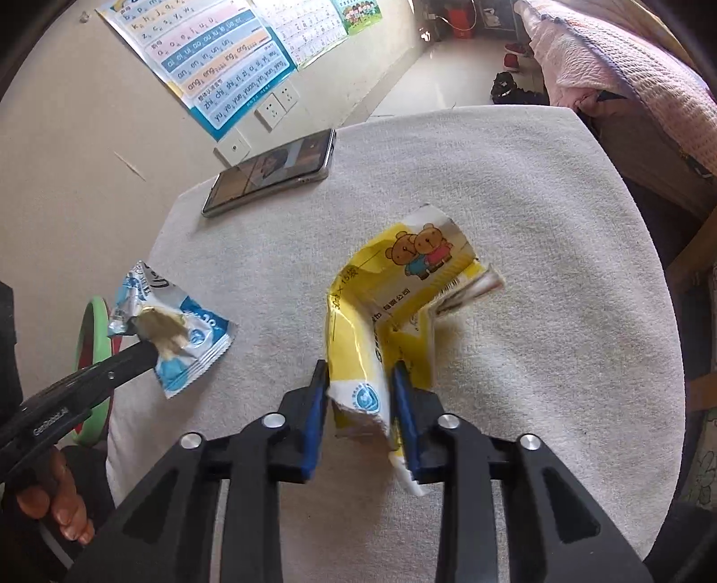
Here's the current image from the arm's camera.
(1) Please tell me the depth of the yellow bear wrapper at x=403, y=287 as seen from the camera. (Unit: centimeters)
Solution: The yellow bear wrapper at x=403, y=287 sits about 11.5cm away.
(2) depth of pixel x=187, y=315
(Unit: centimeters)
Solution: About 15.7cm.
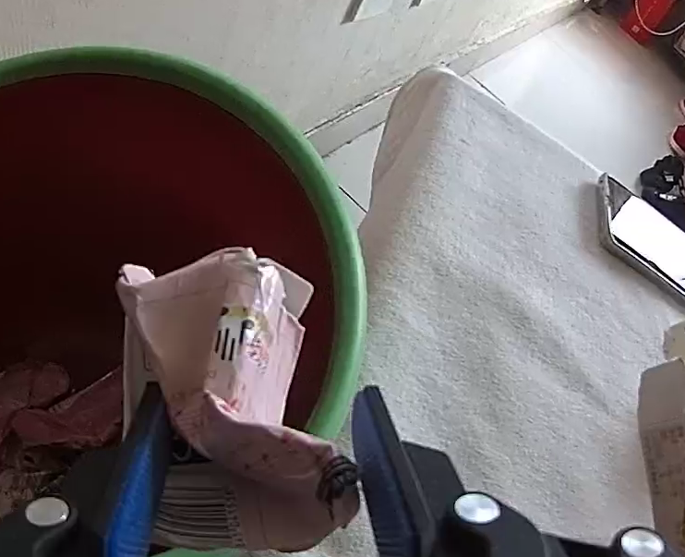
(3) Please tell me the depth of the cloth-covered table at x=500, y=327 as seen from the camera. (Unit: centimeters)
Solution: The cloth-covered table at x=500, y=327 sits about 29.1cm away.
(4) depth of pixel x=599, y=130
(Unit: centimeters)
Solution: About 147.1cm.
